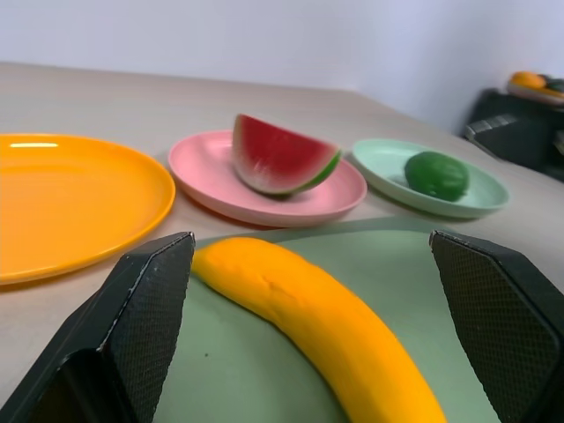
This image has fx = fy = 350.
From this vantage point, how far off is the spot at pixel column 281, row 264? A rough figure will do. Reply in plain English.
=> It's about 187 mm away.
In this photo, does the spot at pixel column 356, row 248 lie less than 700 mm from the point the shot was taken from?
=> Yes.
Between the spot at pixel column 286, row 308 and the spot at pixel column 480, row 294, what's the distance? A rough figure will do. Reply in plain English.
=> Around 107 mm.
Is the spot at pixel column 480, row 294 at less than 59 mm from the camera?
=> No.
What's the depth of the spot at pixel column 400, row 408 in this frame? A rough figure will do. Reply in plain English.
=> 133 mm from the camera.
